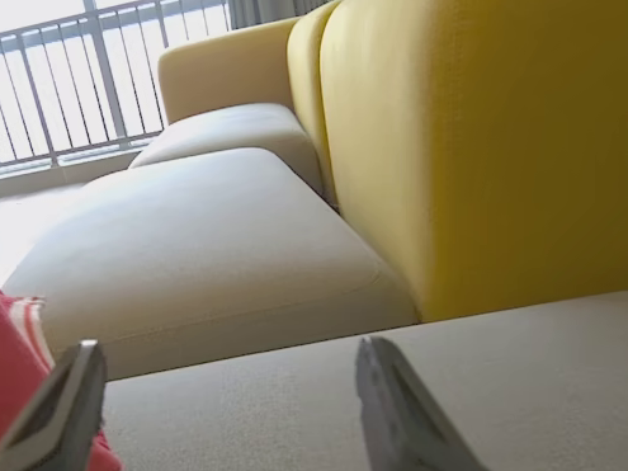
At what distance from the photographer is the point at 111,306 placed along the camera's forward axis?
705 mm

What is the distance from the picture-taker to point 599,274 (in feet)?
1.964

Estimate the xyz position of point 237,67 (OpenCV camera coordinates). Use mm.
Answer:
(-290, -639, 2387)

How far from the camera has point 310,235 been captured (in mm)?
838

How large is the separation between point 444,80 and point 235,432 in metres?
0.365

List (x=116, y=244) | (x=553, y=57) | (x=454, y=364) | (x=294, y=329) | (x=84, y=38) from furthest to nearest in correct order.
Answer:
(x=84, y=38) → (x=116, y=244) → (x=294, y=329) → (x=553, y=57) → (x=454, y=364)

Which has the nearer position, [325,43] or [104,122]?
[325,43]

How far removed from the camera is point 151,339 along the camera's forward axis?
0.671 meters

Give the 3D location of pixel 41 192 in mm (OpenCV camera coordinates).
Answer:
(-1425, -230, 3129)

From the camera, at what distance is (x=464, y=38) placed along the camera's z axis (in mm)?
564

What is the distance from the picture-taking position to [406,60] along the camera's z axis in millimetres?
645

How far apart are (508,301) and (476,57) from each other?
22.7cm

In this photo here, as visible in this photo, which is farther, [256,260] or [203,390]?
[256,260]

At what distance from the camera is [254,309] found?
0.686 metres

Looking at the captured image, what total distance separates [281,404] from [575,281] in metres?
0.326

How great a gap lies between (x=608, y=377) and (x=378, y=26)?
1.683ft

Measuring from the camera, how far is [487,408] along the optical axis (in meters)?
0.385
